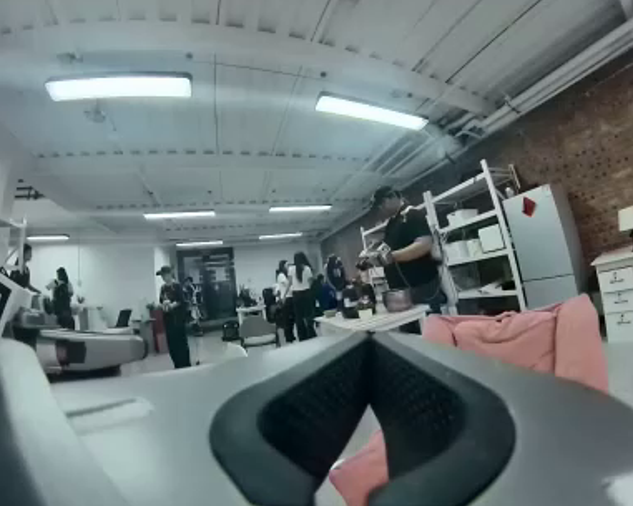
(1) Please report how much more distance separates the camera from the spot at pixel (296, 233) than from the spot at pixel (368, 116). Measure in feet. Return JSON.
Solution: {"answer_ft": 10.9}
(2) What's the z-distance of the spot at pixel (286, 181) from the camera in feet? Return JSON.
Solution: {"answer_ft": 14.4}
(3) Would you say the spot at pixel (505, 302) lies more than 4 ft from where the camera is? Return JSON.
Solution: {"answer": true}
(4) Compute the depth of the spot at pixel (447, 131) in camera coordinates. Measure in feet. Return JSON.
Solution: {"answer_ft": 8.9}
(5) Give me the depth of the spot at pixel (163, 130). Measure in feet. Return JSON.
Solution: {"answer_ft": 8.5}
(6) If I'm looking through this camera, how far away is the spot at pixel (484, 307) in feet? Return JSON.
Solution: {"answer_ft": 9.3}
